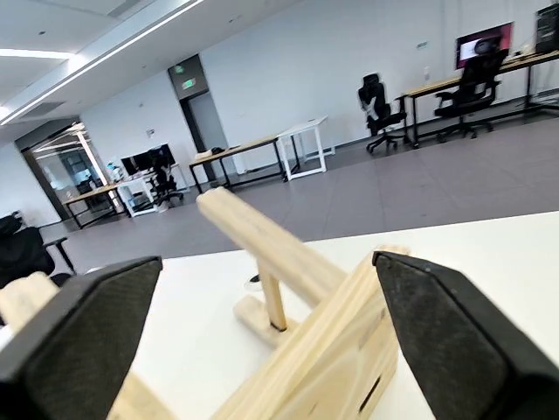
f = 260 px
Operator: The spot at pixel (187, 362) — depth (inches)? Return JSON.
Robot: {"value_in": 14.1}
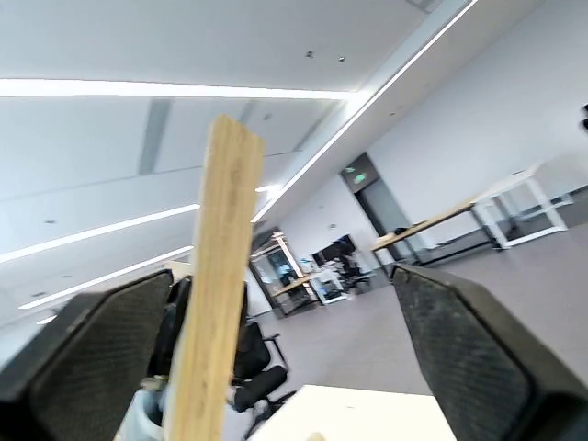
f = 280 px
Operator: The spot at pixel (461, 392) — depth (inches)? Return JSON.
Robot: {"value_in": 2.5}
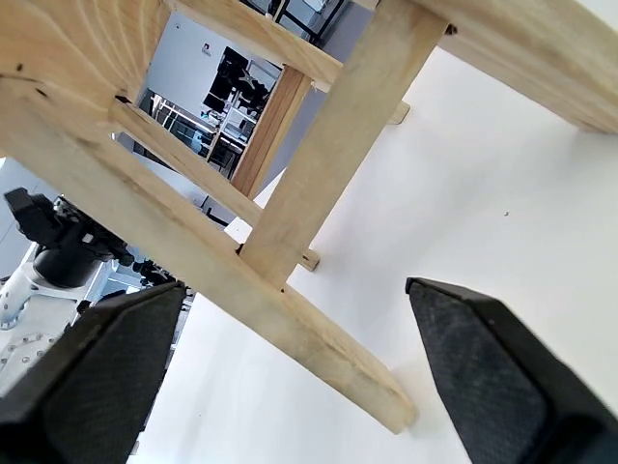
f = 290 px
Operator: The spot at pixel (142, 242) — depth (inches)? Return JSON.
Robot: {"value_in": 4.8}
